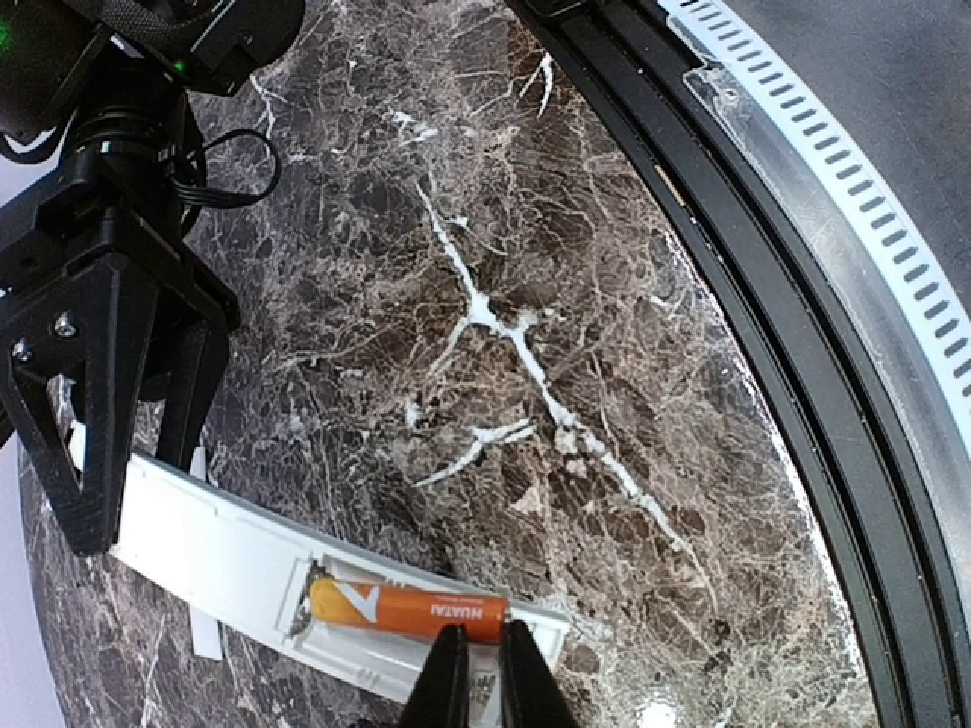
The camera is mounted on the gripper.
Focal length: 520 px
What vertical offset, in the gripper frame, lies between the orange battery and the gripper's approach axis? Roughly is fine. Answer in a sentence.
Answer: In the end effector frame, the vertical misalignment between the approach axis and the orange battery is 4mm up.
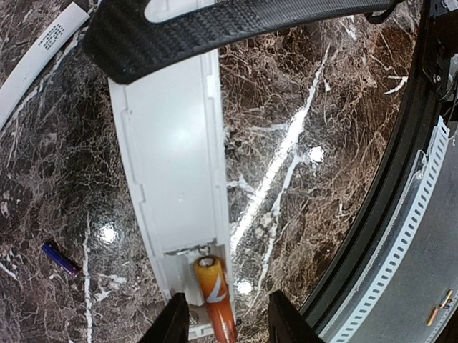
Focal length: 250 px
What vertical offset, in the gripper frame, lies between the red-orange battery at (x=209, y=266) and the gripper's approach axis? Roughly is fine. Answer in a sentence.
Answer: In the end effector frame, the vertical misalignment between the approach axis and the red-orange battery at (x=209, y=266) is 21mm up.
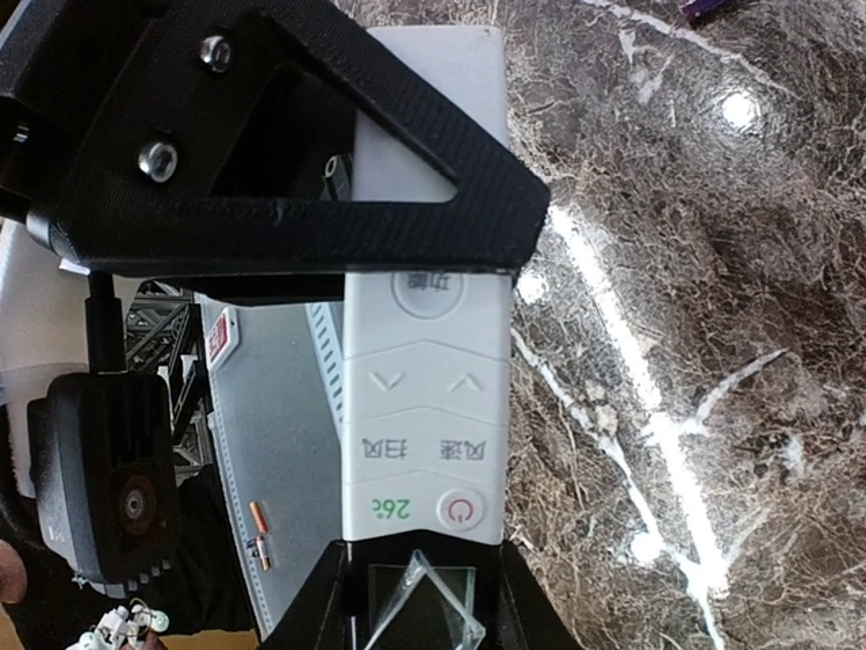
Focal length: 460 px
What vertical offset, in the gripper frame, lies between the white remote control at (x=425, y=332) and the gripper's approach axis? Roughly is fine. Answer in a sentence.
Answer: In the end effector frame, the vertical misalignment between the approach axis and the white remote control at (x=425, y=332) is 54mm up.
